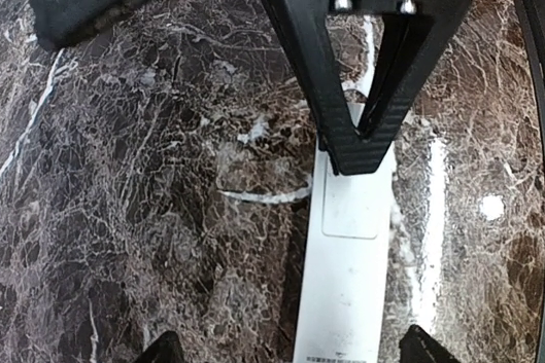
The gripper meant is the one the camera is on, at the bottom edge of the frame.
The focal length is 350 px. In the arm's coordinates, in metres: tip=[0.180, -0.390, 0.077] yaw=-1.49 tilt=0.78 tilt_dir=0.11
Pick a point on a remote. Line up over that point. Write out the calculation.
Remote: pixel (347, 293)
Where the gripper would land: (296, 331)
Offset right in the picture ≈ 0.022 m
Offset up in the picture ≈ 0.015 m
Picture right, in the arm's axes = (cos(yaw), sin(yaw)) = (cos(-1.49), sin(-1.49)) = (0.081, -0.997)
Picture up, in the arm's axes = (-sin(yaw), cos(yaw)) = (0.997, 0.081)
Move = offset right × picture right + offset up × picture up = 0.022 × (0.081, -0.997) + 0.015 × (0.997, 0.081) = (0.017, -0.021) m
New position = tip + move = (0.180, -0.390) + (0.017, -0.021) = (0.197, -0.411) m
Length of the move = √(0.017² + (-0.021)²) = 0.027 m
Lined up before moving (within 0.02 m)? 0.027 ≥ 0.02, so no
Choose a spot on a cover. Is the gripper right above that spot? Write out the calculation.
Cover: pixel (353, 208)
Where the gripper would land: (296, 331)
Offset right in the picture ≈ 0.026 m
Offset up in the picture ≈ 0.051 m
Picture right, in the arm's axes = (cos(yaw), sin(yaw)) = (cos(-1.49), sin(-1.49)) = (0.081, -0.997)
Picture up, in the arm's axes = (-sin(yaw), cos(yaw)) = (0.997, 0.081)
Move = offset right × picture right + offset up × picture up = 0.026 × (0.081, -0.997) + 0.051 × (0.997, 0.081) = (0.053, -0.022) m
New position = tip + move = (0.180, -0.390) + (0.053, -0.022) = (0.233, -0.412) m
Length of the move = √(0.053² + (-0.022)²) = 0.057 m
Lined up (within 0.02 m)? 0.057 ≥ 0.02, so no
